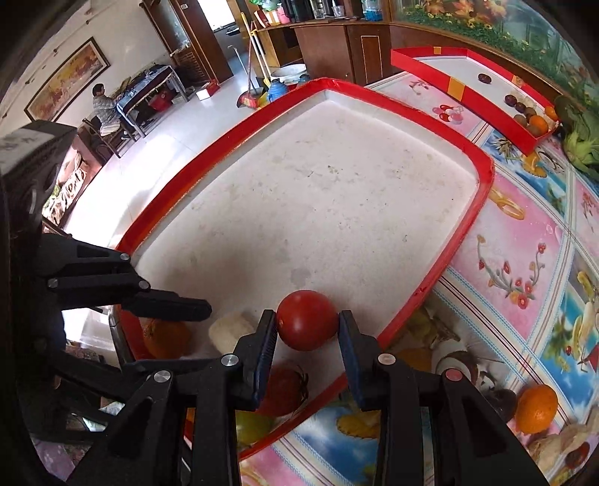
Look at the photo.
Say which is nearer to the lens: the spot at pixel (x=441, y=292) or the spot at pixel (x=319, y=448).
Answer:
The spot at pixel (x=319, y=448).
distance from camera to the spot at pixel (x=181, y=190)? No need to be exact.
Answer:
0.18 m.
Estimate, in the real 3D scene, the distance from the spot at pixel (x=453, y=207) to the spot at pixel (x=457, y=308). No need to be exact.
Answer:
0.08 m.
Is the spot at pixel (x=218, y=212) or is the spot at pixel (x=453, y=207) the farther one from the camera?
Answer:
The spot at pixel (x=218, y=212).
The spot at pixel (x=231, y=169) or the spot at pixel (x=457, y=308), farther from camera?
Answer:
The spot at pixel (x=231, y=169).
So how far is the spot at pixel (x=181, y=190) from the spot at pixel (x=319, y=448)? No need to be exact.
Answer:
0.23 m.
